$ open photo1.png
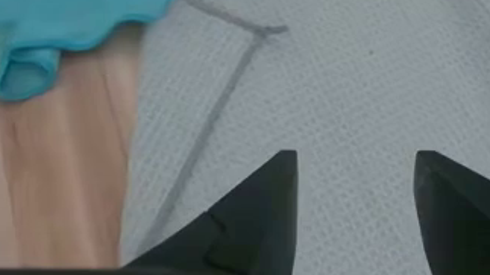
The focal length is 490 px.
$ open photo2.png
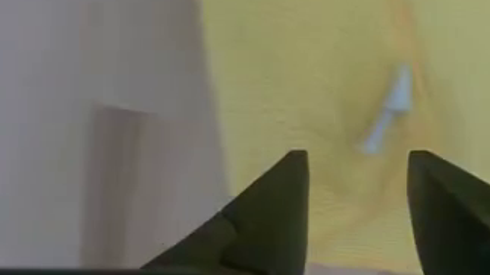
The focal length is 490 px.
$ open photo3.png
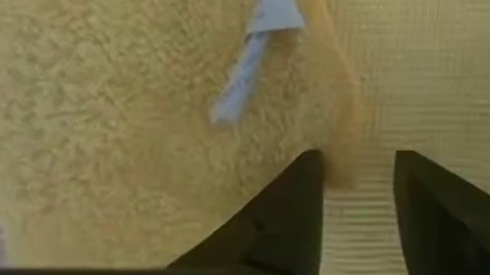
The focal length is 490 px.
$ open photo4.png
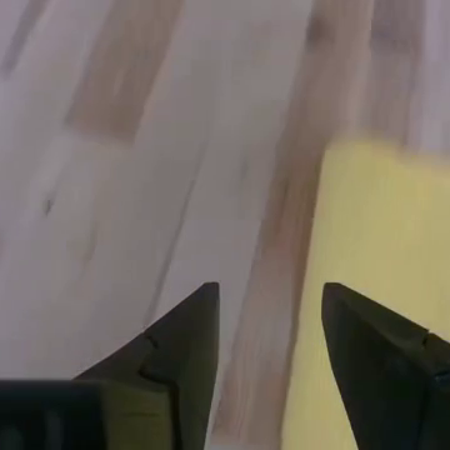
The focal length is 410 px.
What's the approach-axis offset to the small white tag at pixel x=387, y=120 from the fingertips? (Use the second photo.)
8.5 cm more.
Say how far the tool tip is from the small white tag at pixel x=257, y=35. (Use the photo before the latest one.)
Something like 3.7 cm.
